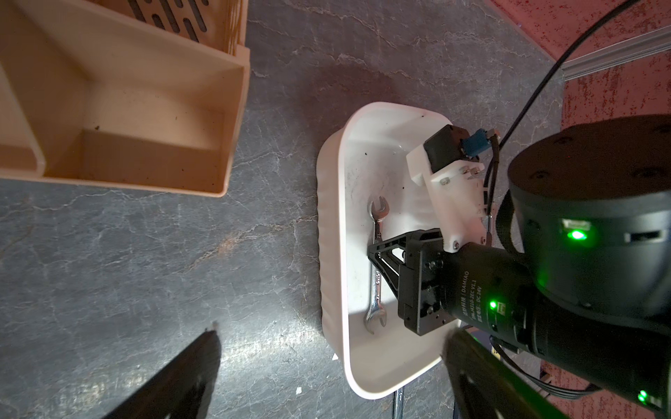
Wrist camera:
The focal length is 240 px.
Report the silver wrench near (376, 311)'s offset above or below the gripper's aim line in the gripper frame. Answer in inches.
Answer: 5.8 in down
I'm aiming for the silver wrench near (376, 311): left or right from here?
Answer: right
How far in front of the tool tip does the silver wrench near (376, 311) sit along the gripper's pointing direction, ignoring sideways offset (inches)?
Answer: 5.5 in
